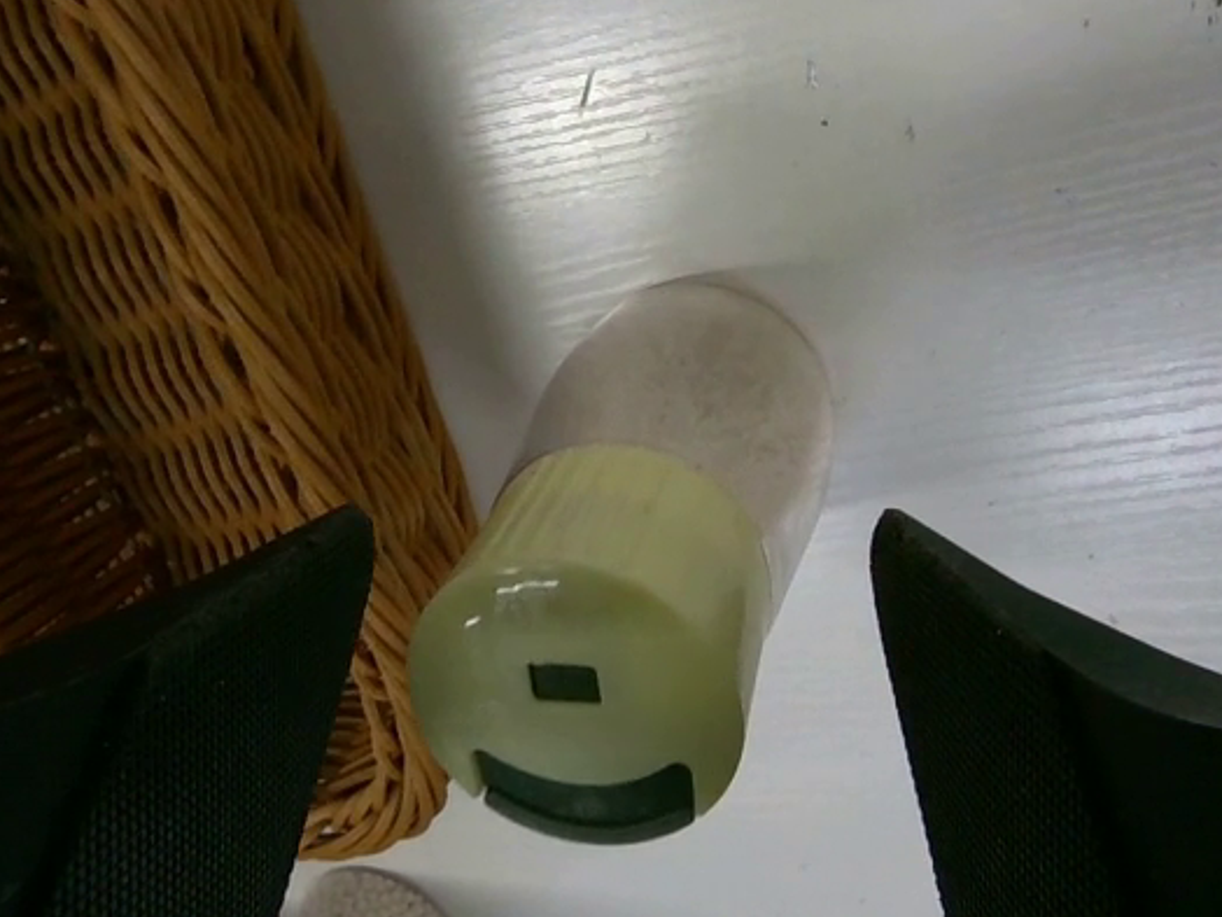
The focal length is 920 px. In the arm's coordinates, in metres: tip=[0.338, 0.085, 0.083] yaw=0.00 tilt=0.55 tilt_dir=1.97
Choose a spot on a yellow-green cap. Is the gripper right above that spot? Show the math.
Yellow-green cap: pixel (584, 659)
Where the gripper would land: (619, 526)
Offset right in the picture ≈ 0.006 m (as if seen from straight overhead; perspective puts the point's pixel left of the landing spot)
Offset up in the picture ≈ 0.002 m
Picture right, in the arm's axes = (cos(yaw), sin(yaw)) = (cos(0.00), sin(0.00)) = (1.000, 0.000)
Picture up, in the arm's axes = (-sin(yaw), cos(yaw)) = (0.000, 1.000)
Move = offset right × picture right + offset up × picture up = 0.006 × (1.000, 0.000) + 0.002 × (0.000, 1.000) = (0.006, 0.002) m
New position = tip + move = (0.338, 0.085) + (0.006, 0.002) = (0.344, 0.087) m
Distance to move = √(0.006² + 0.002²) = 0.006 m
Lined up (within 0.02 m)? 0.006 < 0.02, so yes
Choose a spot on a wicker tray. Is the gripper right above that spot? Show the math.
Wicker tray: pixel (92, 8)
Where the gripper would land: (619, 526)
Offset right in the picture ≈ -0.085 m
Offset up in the picture ≈ 0.079 m
Picture right, in the arm's axes = (cos(yaw), sin(yaw)) = (cos(0.00), sin(0.00)) = (1.000, 0.000)
Picture up, in the arm's axes = (-sin(yaw), cos(yaw)) = (0.000, 1.000)
Move = offset right × picture right + offset up × picture up = -0.085 × (1.000, 0.000) + 0.079 × (0.000, 1.000) = (-0.085, 0.079) m
New position = tip + move = (0.338, 0.085) + (-0.085, 0.079) = (0.253, 0.164) m
Distance to move = √((-0.085)² + 0.079²) = 0.116 m
Lined up (within 0.02 m)? 0.116 ≥ 0.02, so no
